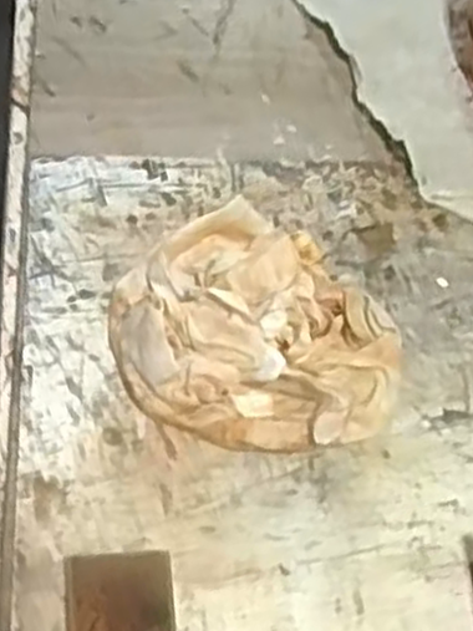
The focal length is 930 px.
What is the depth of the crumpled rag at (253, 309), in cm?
45.2
